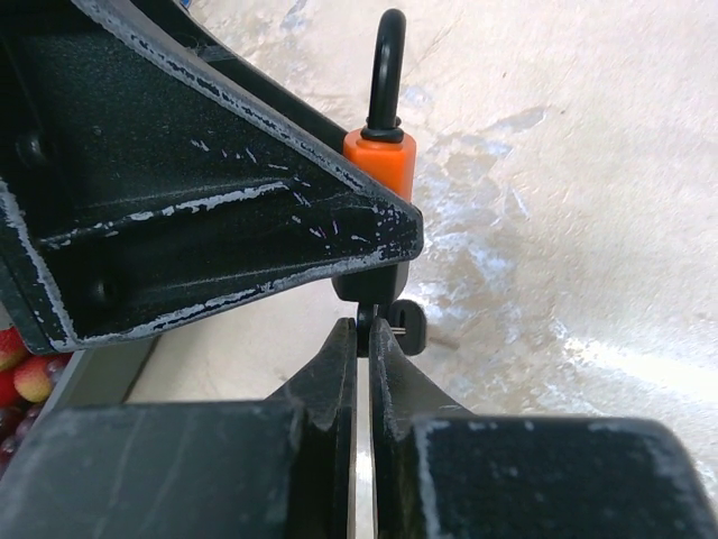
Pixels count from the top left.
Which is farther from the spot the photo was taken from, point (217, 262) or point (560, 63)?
point (560, 63)
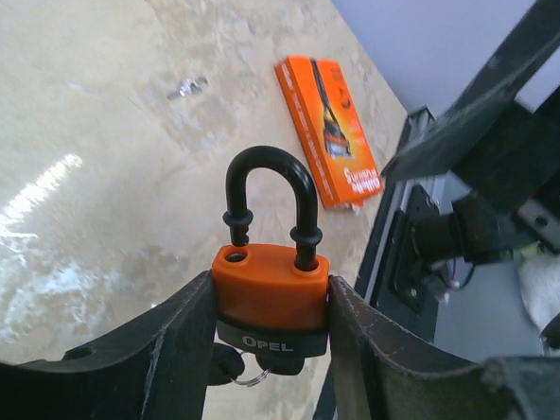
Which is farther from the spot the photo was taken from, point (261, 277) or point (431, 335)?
point (431, 335)
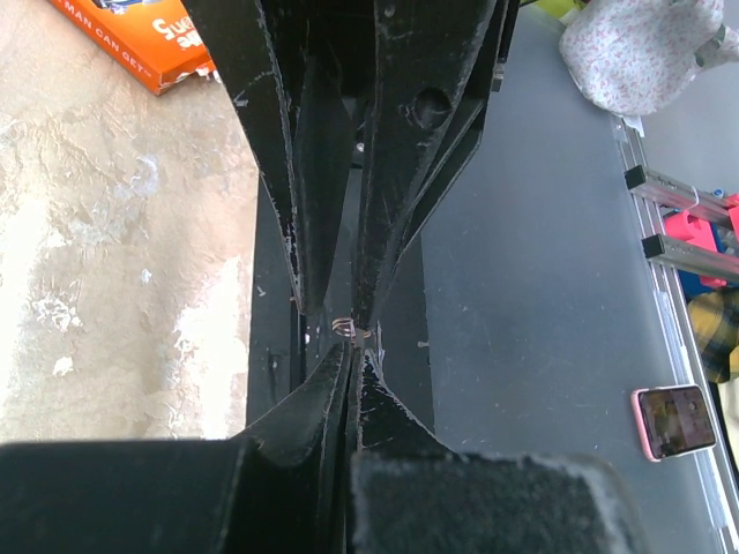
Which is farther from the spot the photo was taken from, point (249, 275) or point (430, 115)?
point (249, 275)
